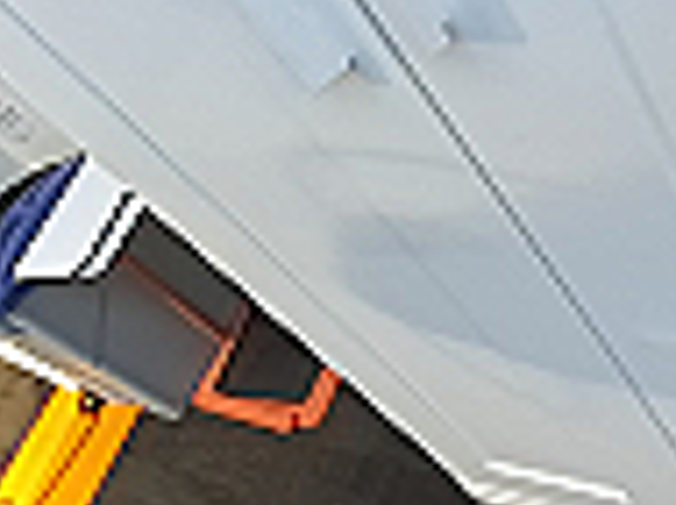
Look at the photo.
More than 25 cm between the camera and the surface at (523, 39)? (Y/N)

Y

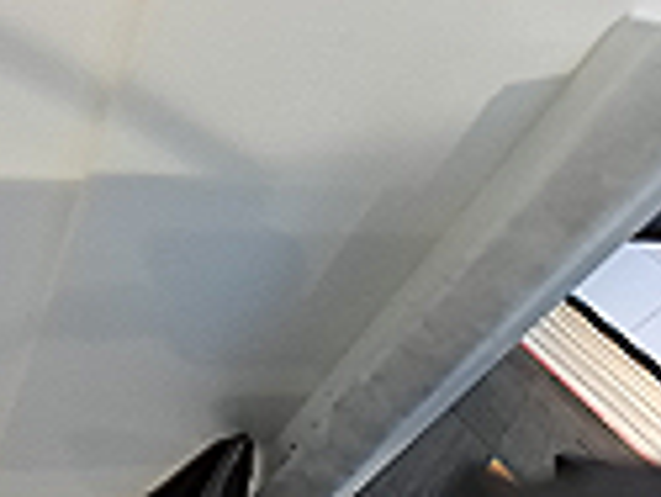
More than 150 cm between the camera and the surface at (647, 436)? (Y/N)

Y

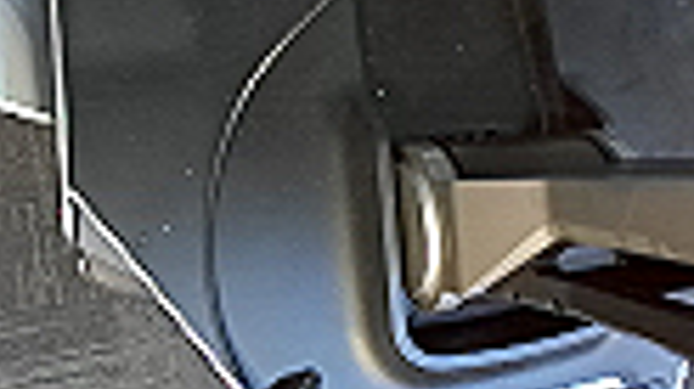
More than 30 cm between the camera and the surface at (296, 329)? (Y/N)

Y

